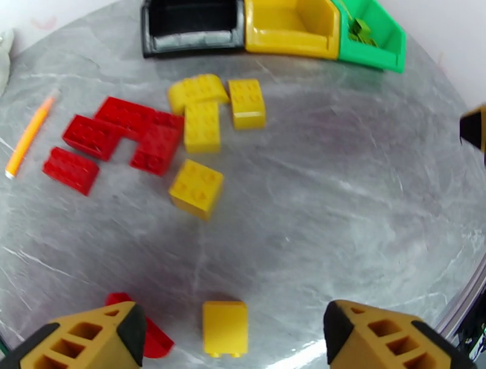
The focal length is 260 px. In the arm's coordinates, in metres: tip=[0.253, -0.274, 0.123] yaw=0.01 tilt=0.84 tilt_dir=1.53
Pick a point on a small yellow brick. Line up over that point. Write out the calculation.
Small yellow brick: at (225, 328)
Where the gripper would land: (229, 299)
Error right in the image ≈ -0.004 m
Error up in the image ≈ -0.022 m
Image right, in the arm's axes = (cos(yaw), sin(yaw)) = (cos(0.01), sin(0.01)) = (1.000, 0.010)
Image up, in the arm's axes = (-sin(yaw), cos(yaw)) = (-0.010, 1.000)
Move = error right × image right + error up × image up = -0.004 × (1.000, 0.010) + (-0.022) × (-0.010, 1.000) = (-0.004, -0.022) m
Target = tip + move = (0.253, -0.274) + (-0.004, -0.022) = (0.249, -0.296) m
Distance to move = √((-0.004)² + (-0.022)²) = 0.022 m
Lined up to begin with (within 0.02 m)? 0.022 ≥ 0.02, so no
